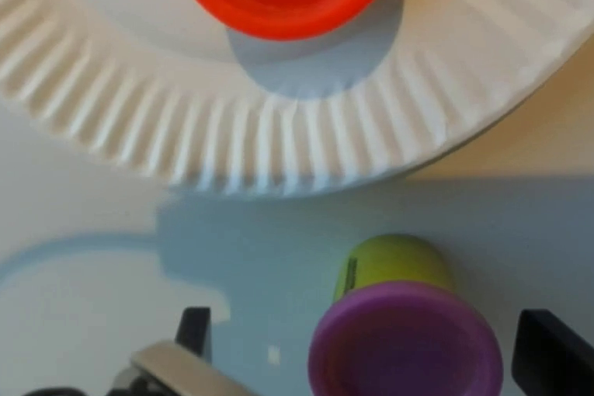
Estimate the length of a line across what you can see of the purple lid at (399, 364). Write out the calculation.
Physical size ≈ 5.1 cm
Endpoints: (308, 364), (501, 364)
Size in pixels = 501 - 308 = 193 px
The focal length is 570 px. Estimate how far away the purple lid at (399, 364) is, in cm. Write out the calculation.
Depth = focal length * physical size / size in pixels = 570 * 5.1 / 193 = 15.1 cm
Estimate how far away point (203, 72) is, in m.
0.179
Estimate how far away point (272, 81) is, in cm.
17.6
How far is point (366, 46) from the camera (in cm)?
16.8
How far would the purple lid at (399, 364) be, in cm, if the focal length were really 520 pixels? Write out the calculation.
Depth = focal length * physical size / size in pixels = 520 * 5.1 / 193 = 13.7 cm
